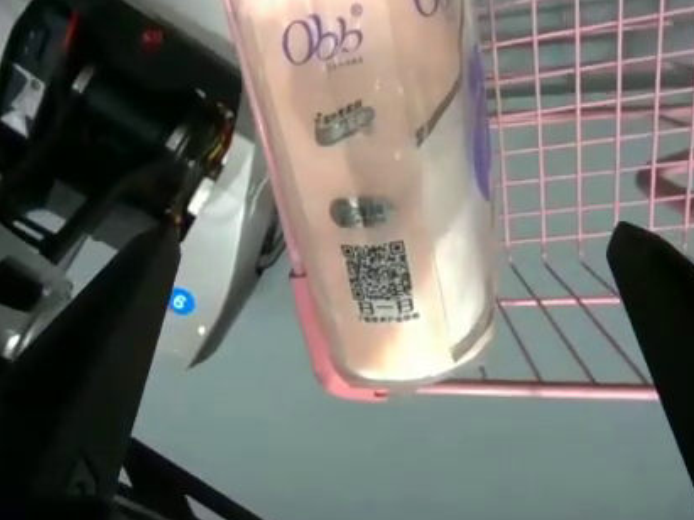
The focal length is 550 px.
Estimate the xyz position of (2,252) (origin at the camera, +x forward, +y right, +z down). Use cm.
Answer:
(39.4, -24.5, -0.6)

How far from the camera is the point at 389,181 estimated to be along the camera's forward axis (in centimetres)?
21.3

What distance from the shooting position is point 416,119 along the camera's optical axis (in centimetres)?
20.8

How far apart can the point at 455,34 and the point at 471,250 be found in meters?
0.089

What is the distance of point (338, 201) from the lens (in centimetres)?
21.9

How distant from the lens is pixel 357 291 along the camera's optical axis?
0.236m

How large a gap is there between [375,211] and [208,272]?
52.2cm

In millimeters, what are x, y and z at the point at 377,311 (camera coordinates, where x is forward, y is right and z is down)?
(237, 13, 22)

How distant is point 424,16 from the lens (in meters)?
0.198

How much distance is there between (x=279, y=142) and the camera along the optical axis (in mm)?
221

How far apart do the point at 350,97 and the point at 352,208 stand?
4.3 cm

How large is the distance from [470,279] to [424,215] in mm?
42

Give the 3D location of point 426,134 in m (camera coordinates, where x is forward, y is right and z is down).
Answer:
(0.212, 0.031, -0.048)

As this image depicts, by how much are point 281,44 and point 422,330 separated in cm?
12.8

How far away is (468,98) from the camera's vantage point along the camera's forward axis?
0.748ft

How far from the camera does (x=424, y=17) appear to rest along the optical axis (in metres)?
0.198

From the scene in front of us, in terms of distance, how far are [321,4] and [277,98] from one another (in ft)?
0.127

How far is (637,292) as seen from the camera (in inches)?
5.05
